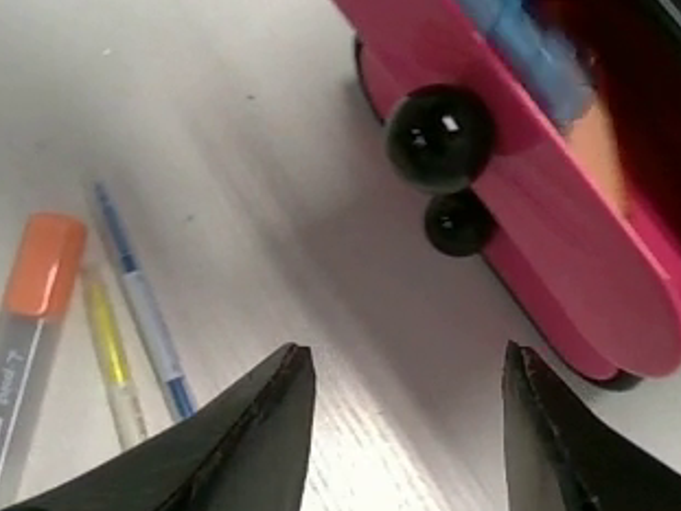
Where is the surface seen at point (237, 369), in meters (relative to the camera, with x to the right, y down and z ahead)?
(-0.042, 0.047, 0.362)

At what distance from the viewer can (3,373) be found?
0.337 m

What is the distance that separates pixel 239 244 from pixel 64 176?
0.079 meters

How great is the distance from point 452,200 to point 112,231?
0.467 feet

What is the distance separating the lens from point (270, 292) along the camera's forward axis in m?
0.375

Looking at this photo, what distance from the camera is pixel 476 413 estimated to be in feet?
1.208

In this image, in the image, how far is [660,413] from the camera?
0.379 m

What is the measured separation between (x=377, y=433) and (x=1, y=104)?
8.50 inches

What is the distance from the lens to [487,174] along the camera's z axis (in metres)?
0.253

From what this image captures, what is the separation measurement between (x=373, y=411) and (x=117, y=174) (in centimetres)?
15.1

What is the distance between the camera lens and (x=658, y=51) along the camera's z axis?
239mm

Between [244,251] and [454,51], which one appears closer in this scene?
[454,51]

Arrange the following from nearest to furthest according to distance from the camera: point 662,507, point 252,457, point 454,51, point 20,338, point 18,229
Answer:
point 662,507
point 252,457
point 454,51
point 20,338
point 18,229

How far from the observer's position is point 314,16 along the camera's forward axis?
1.411 feet

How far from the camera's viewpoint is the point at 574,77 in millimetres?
245

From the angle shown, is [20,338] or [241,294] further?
[241,294]

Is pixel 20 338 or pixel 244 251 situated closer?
pixel 20 338

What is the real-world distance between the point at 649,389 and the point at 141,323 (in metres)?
0.226

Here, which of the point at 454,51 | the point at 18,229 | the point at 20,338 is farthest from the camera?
the point at 18,229

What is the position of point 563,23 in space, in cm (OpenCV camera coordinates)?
(6.8, -7.0, 25.5)

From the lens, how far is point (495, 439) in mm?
365

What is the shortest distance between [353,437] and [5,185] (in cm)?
18.0

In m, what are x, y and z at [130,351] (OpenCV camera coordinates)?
(-0.084, 0.039, 0.358)
